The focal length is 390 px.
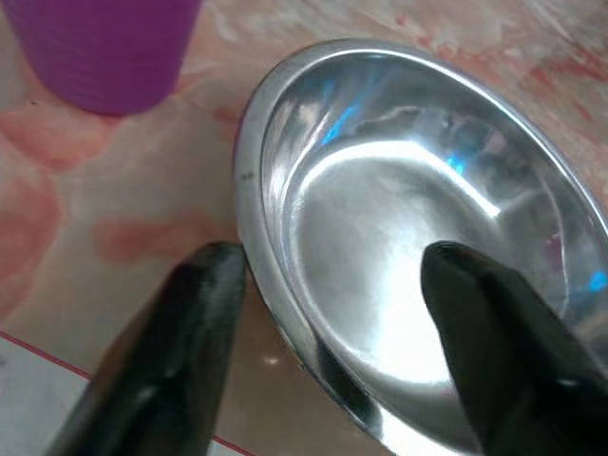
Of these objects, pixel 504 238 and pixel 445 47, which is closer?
pixel 504 238

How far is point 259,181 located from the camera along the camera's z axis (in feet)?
0.376

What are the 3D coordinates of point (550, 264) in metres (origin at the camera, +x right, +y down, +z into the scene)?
(0.114, 0.016, 0.182)

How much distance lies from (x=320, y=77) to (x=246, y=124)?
0.047m

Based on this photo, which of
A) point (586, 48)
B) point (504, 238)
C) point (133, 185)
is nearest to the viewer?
point (133, 185)

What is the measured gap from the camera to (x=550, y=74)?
365mm

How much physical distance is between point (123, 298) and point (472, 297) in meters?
0.107

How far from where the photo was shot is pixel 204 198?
156 millimetres

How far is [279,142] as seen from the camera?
14.4cm

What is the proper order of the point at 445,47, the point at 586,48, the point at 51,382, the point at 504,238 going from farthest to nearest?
1. the point at 586,48
2. the point at 445,47
3. the point at 504,238
4. the point at 51,382

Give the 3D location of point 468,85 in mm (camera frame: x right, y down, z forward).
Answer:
(77, -70, 184)

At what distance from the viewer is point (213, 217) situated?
15.3 cm

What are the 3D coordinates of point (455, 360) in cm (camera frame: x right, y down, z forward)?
(3.3, 3.0, 8.7)

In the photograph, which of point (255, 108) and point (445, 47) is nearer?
point (255, 108)

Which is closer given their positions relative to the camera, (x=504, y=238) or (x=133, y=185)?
(x=133, y=185)

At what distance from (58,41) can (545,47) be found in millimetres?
444

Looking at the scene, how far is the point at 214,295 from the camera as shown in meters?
0.076

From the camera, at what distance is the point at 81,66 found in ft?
0.423

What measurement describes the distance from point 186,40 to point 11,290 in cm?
10.3

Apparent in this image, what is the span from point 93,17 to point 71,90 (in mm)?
41

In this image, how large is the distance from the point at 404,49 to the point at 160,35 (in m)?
0.104

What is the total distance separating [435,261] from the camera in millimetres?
99

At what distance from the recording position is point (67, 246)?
0.128m
